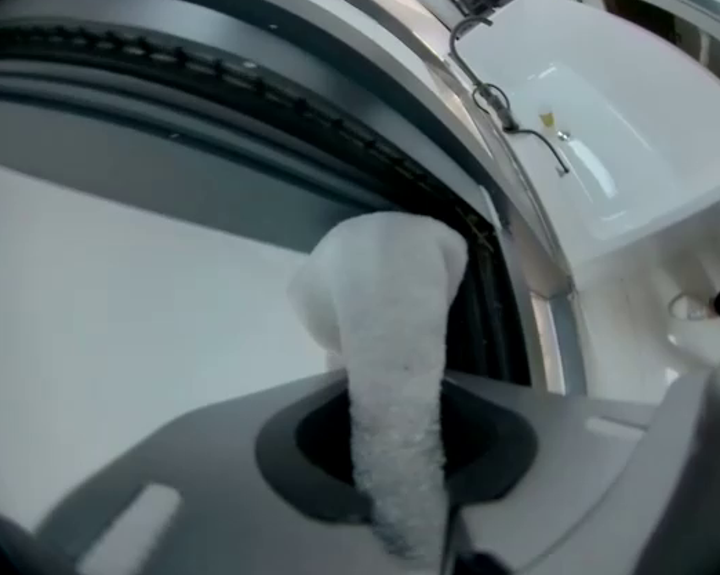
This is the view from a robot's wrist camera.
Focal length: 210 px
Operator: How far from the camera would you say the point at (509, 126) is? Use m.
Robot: 0.406
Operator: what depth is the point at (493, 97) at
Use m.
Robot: 0.404
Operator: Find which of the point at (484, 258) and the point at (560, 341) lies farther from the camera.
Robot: point at (560, 341)
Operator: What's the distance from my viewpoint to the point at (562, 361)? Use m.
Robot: 0.485
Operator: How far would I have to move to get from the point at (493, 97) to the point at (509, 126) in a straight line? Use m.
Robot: 0.119
